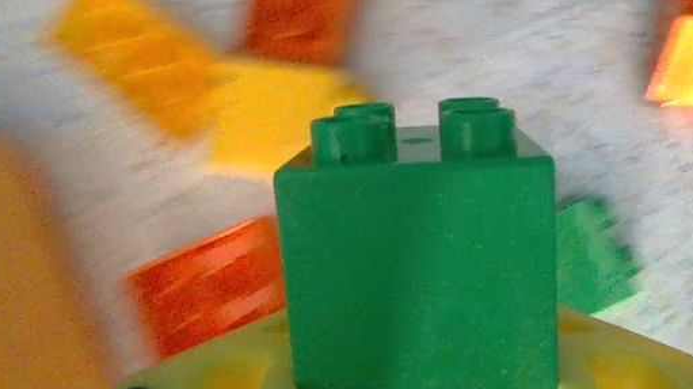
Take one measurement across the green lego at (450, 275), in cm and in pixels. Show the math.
True size ~ 3.2 cm
Edge pixels: (285, 277), (556, 275)
Size in pixels = sqrt((556 - 285)**2 + (277 - 275)**2) = 271 px
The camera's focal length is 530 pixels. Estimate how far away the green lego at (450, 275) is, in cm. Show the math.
Depth = focal length * true size / size in pixels = 530 * 3.2 / 271 = 6.3 cm
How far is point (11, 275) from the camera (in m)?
0.172
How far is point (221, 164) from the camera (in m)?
0.152
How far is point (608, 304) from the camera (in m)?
0.152
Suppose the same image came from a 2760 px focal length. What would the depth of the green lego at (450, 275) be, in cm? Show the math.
Depth = focal length * true size / size in pixels = 2760 * 3.2 / 271 = 32.6 cm
